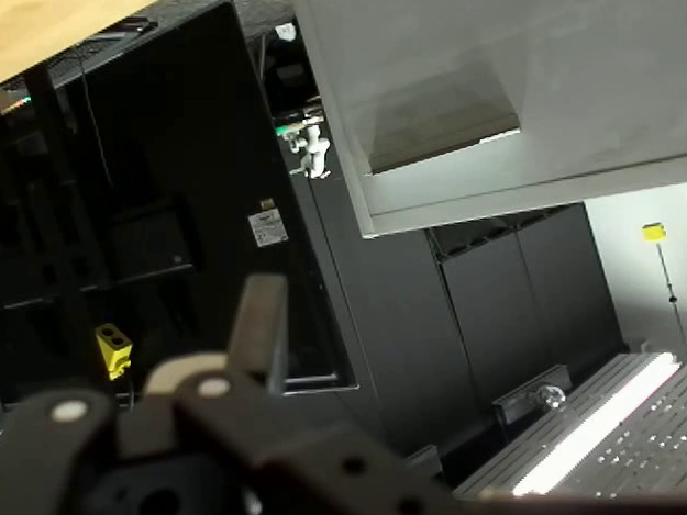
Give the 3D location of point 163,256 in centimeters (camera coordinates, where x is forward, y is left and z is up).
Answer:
(187.1, 41.5, 0.4)

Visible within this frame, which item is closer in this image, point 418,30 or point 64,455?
point 64,455

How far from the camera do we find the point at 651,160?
3.988 ft

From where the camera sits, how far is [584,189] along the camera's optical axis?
1303 mm

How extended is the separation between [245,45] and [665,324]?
6326 mm

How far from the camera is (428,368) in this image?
6.582 meters

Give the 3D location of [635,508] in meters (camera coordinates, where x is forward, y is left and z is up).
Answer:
(0.096, -0.035, -0.030)

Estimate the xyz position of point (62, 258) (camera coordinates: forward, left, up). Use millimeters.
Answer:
(2023, 699, -2)

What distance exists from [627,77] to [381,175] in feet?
1.735

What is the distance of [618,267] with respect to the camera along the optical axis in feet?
23.911

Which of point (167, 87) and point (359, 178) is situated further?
point (167, 87)

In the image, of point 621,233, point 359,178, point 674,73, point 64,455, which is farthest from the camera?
point 621,233

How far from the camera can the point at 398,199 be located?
157.2 cm

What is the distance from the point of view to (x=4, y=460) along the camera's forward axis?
100mm

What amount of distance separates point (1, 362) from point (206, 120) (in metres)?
1.184

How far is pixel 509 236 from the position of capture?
23.259 feet

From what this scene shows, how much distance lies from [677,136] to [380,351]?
5315 millimetres

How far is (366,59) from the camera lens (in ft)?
5.015

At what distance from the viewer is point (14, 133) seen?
2.045 m

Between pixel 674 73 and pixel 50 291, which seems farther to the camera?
pixel 50 291

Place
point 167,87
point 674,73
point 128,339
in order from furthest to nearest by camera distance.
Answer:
point 128,339 > point 167,87 > point 674,73

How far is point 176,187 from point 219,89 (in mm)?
264

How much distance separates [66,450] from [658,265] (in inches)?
291.72
